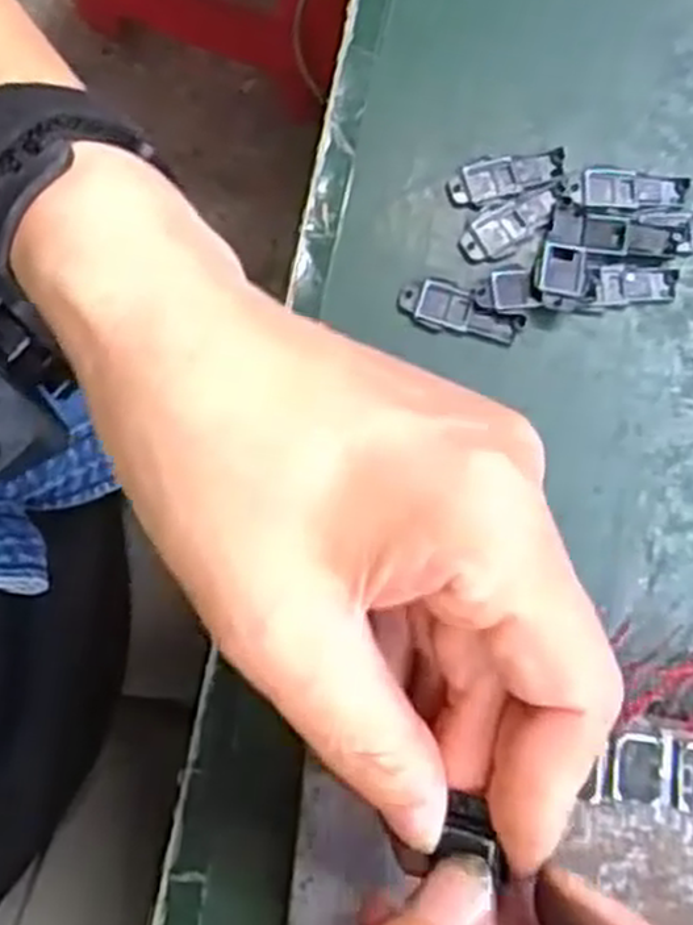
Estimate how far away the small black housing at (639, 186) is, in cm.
34.0
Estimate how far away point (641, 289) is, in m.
0.329
